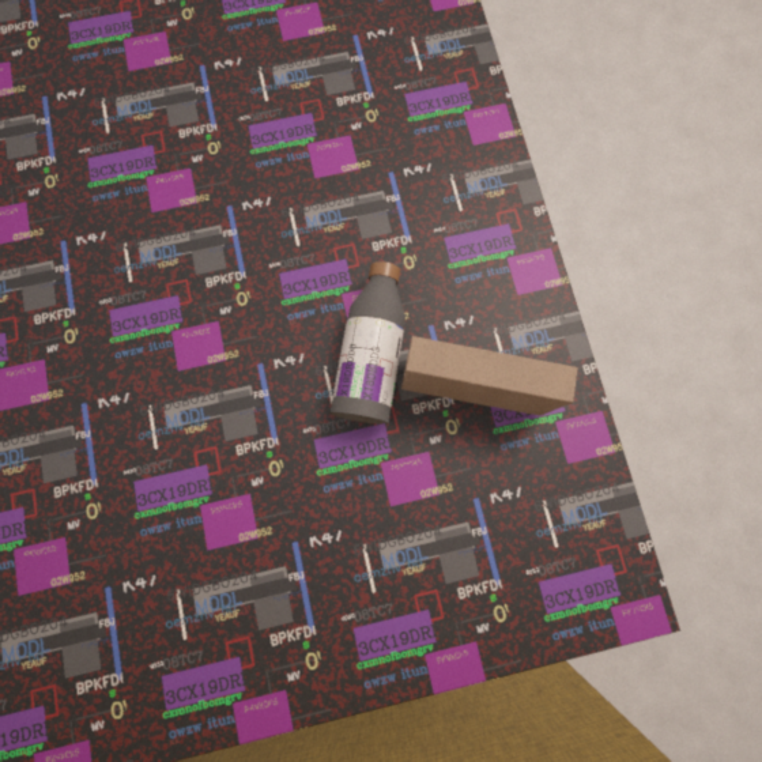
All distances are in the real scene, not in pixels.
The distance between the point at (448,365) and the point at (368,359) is 3.1 inches.
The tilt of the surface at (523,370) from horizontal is 0 degrees.
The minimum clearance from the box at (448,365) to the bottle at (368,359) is 0.3 inches.
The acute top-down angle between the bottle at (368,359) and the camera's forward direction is 8 degrees.
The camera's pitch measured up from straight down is 11 degrees.
